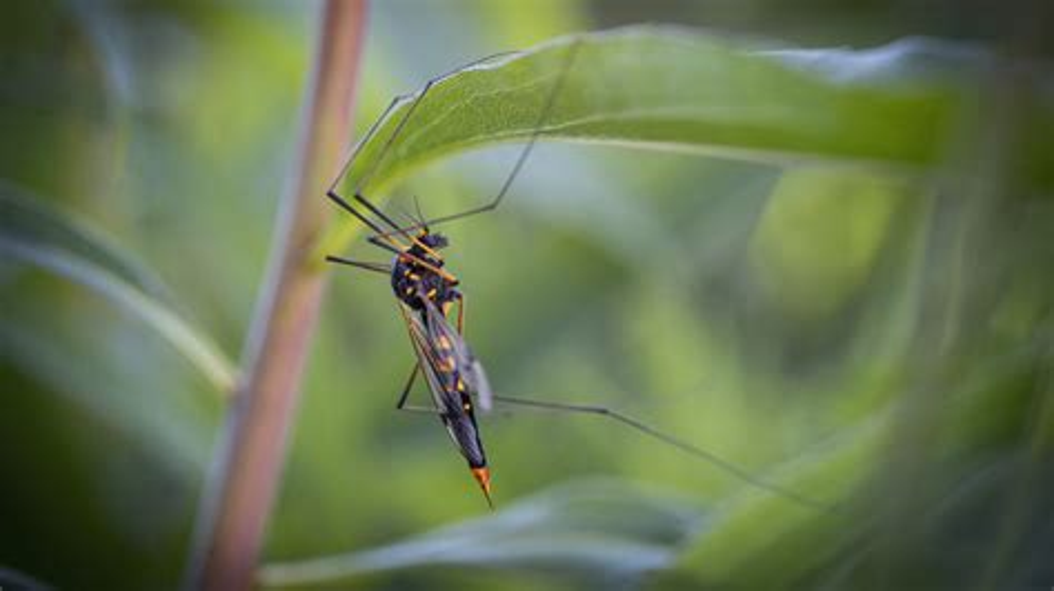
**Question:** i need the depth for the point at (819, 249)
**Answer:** 148 mm.

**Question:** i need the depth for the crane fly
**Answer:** 116 mm.

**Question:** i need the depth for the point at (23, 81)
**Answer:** 132 mm.

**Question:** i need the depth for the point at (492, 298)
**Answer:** 138 mm.

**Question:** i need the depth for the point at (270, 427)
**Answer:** 99 mm.

